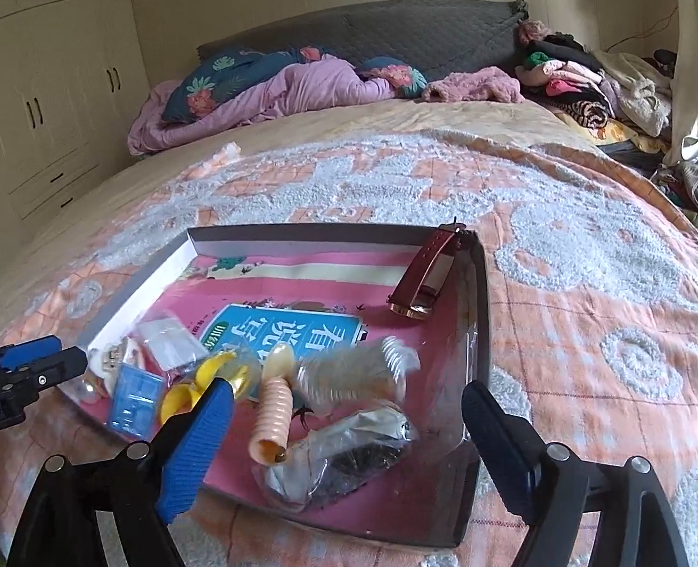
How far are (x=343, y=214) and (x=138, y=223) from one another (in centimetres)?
40.4

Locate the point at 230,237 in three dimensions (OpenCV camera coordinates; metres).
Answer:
(-0.126, -0.049, 0.329)

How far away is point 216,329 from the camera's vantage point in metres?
0.244

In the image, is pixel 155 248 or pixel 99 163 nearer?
pixel 155 248

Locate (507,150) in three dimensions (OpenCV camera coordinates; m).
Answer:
(0.285, -0.244, 0.509)

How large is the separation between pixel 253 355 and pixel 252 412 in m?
0.036

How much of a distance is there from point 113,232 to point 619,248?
795mm

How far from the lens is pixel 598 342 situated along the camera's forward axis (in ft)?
0.590

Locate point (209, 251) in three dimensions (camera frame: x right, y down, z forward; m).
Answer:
(-0.157, -0.037, 0.345)

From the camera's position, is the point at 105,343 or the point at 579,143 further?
the point at 579,143

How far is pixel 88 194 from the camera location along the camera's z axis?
3.500 ft

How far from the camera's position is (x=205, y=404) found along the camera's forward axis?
89mm

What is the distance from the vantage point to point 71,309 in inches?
12.82

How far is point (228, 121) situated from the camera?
1308 mm

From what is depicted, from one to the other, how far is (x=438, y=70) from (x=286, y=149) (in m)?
1.342

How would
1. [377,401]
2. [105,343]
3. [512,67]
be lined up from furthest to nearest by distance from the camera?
[512,67] → [105,343] → [377,401]

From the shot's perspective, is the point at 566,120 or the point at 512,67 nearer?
the point at 566,120

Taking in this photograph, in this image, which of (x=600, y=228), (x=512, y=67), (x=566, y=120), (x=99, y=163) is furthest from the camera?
(x=99, y=163)

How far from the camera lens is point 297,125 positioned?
3.415 ft

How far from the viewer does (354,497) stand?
0.136 meters

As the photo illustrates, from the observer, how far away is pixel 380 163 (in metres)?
0.531

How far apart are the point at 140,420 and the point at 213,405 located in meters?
0.113

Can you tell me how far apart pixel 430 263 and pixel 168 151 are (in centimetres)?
152.4
